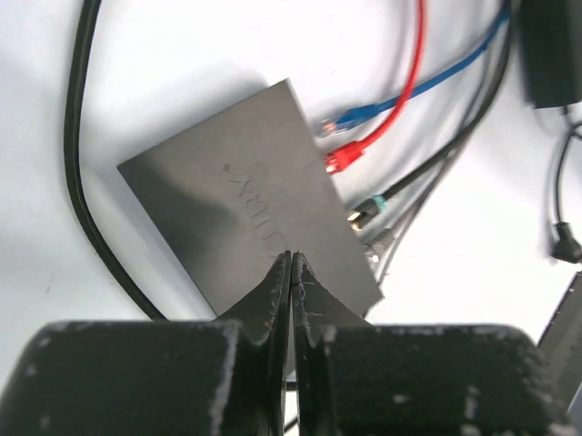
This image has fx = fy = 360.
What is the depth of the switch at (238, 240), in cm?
20.7
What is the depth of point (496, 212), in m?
0.32
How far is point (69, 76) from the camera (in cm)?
16.7
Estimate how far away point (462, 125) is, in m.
0.28
